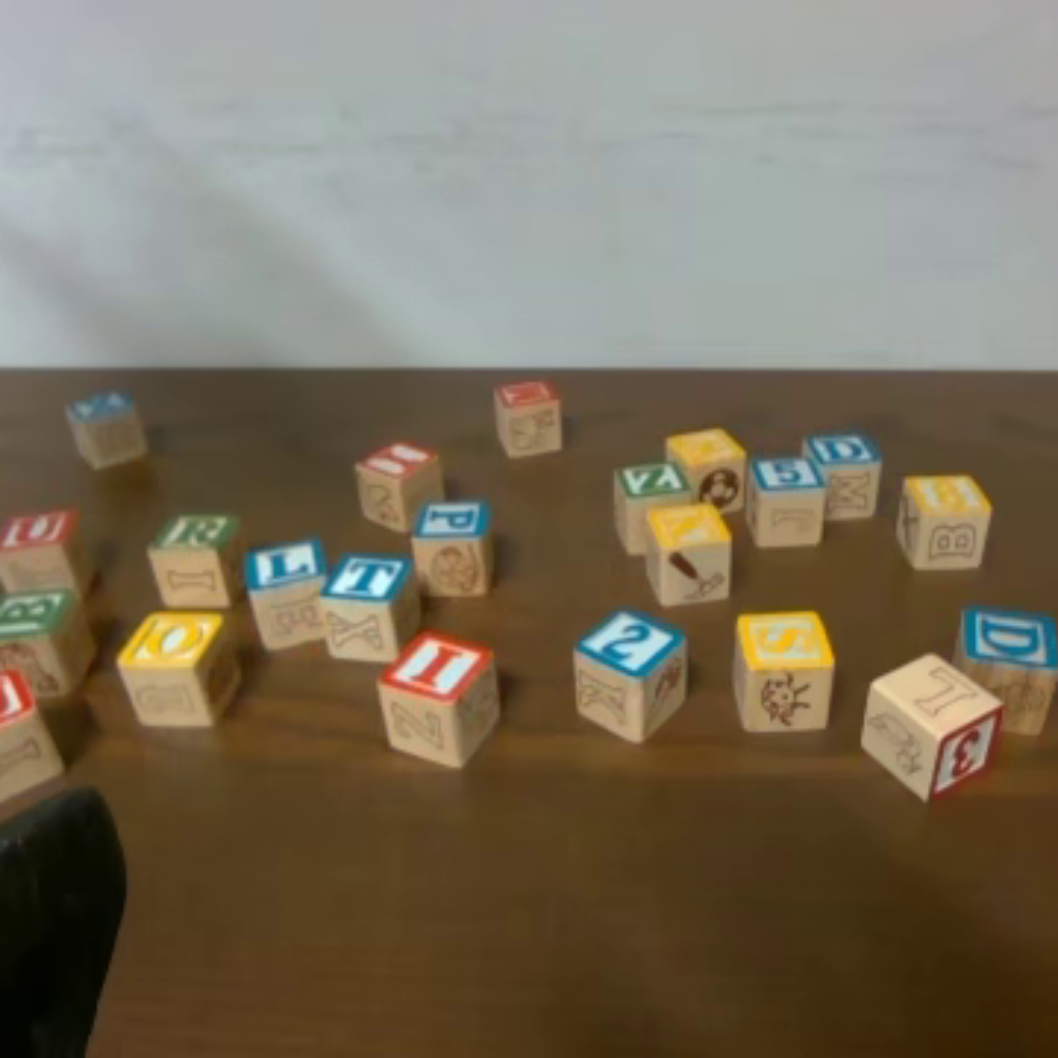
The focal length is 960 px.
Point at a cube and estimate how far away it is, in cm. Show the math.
Position in the image: (933, 715)
Edges: (877, 683), (983, 767)
Span in the image = sqrt((983 - 877)^2 + (767 - 683)^2) = 135 px
Physical span ≈ 4.4 cm
Depth = focal length * physical span / span in the image = 960 * 4.4 / 135 = 31.3 cm
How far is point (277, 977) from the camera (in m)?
0.263
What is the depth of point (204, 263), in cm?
60.9
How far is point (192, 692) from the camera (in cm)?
33.7
